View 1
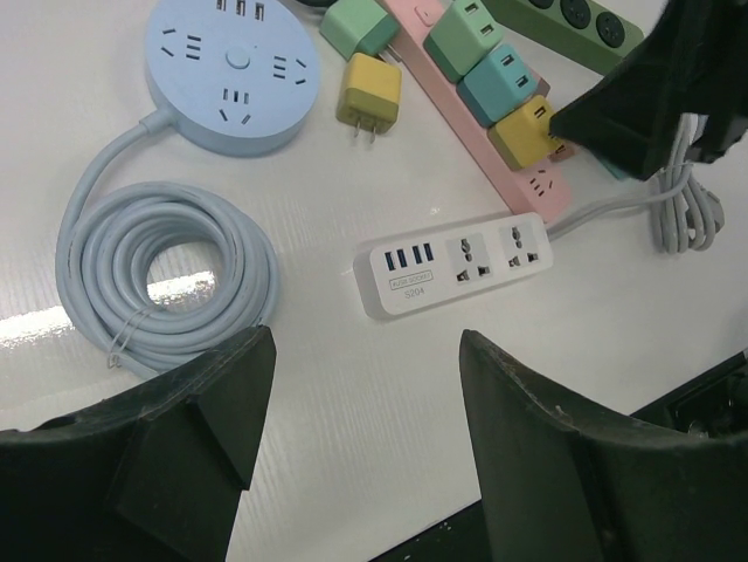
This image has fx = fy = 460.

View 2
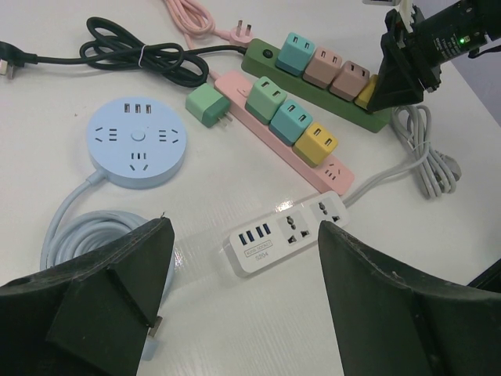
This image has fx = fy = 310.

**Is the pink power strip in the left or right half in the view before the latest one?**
Right

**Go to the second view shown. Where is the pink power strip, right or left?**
Right

